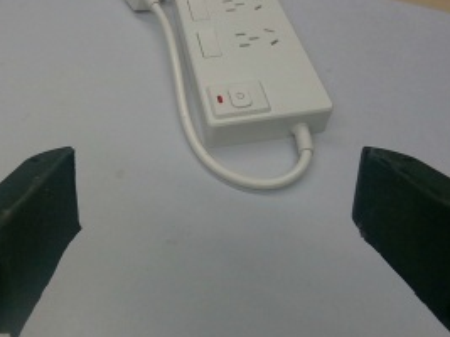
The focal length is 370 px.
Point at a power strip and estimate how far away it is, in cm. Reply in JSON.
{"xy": [262, 95], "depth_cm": 24.6}
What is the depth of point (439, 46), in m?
0.313
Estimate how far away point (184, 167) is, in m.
0.245
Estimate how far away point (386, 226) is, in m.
0.085
